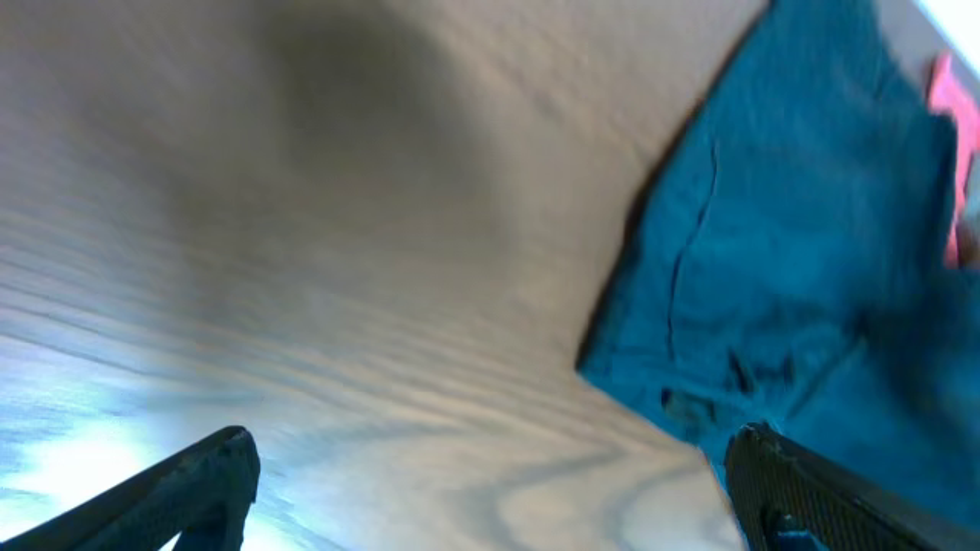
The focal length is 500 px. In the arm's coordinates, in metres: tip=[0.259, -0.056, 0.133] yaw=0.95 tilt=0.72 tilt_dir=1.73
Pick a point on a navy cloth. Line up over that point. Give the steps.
Navy cloth: pixel (787, 319)
Going straight down, the gripper lands at: (314, 357)
Error right in the picture ≈ 0.349 m
Error up in the picture ≈ 0.010 m
Picture right, in the arm's axes = (cos(yaw), sin(yaw)) = (cos(0.95), sin(0.95)) = (0.582, 0.813)
Picture up, in the arm's axes = (-sin(yaw), cos(yaw)) = (-0.813, 0.582)
Move = error right × picture right + error up × picture up = 0.349 × (0.582, 0.813) + 0.010 × (-0.813, 0.582) = (0.195, 0.290) m
Goal = tip + move = (0.259, -0.056) + (0.195, 0.290) = (0.454, 0.234) m
Length of the move = √(0.195² + 0.290²) = 0.349 m
Already lined up (within 0.02 m)? 0.349 ≥ 0.02, so no
